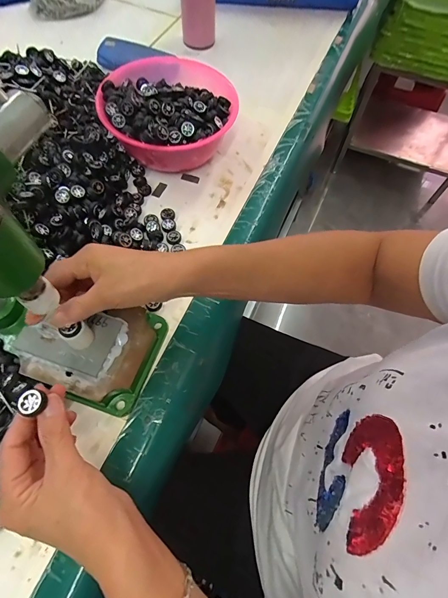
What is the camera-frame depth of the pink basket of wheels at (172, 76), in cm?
49.5
